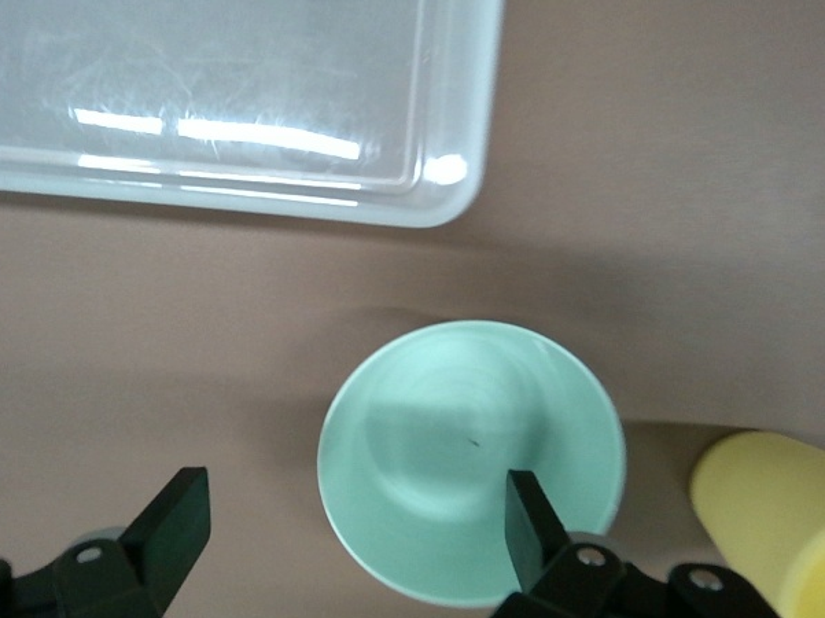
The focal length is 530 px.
From where the fingers are now, what move reaches the mint-green bowl at (460, 403)? Give all three directions. Reply in plain English.
In the end effector's own frame, reaching the mint-green bowl at (460, 403) takes a move of 4.3 cm right, 0.8 cm up and 8.5 cm forward.

How far off are the gripper fingertips from the yellow cup at (759, 481)? Reply in plain English.
The distance from the fingertips to the yellow cup at (759, 481) is 16.7 cm.

